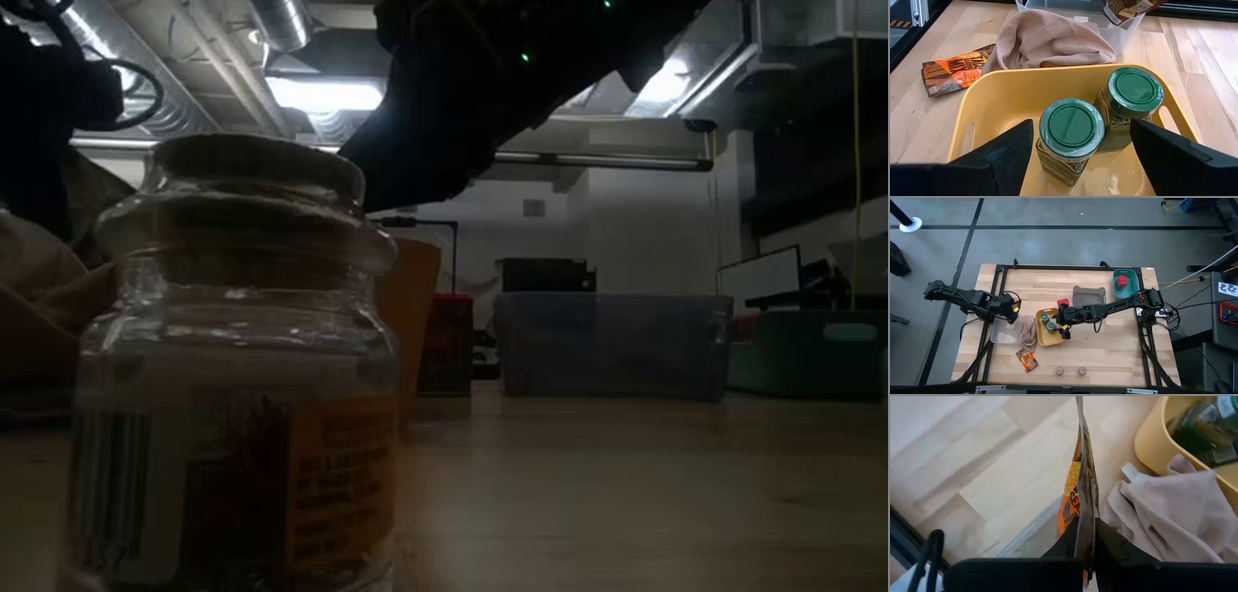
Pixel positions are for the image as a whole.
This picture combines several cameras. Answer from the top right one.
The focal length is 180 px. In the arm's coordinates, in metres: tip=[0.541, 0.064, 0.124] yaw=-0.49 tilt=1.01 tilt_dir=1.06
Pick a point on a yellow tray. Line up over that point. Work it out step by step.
Yellow tray: at (1007, 81)
Spot straight below the gripper: (1078, 134)
Error right in the picture ~ -0.070 m
Error up in the picture ~ 0.077 m
Picture right, in the arm's axes = (cos(yaw), sin(yaw)) = (cos(-0.49), sin(-0.49)) = (0.882, -0.471)
Picture up, in the arm's axes = (-sin(yaw), cos(yaw)) = (0.471, 0.882)
Move = error right * picture right + error up * picture up = -0.070 * (0.882, -0.471) + 0.077 * (0.471, 0.882) = (-0.025, 0.101) m
Goal = tip + move = (0.541, 0.064) + (-0.025, 0.101) = (0.516, 0.165) m
Length of the move = sqrt((-0.025)**2 + 0.101**2) = 0.104 m
Lined up before moving (within 0.02 m)? 0.104 >= 0.02, so no
